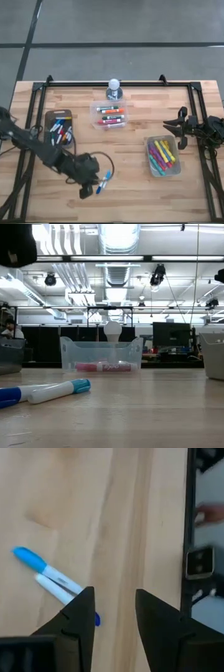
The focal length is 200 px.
> how far do I still have to push forward to be even with the light-blue cap at (30, 560)
(in cm)
10.6 centimetres more.
> Need the left-right offset of the light-blue cap at (30, 560) wrt the fingertips. (in cm)
About 8.4 centimetres left.
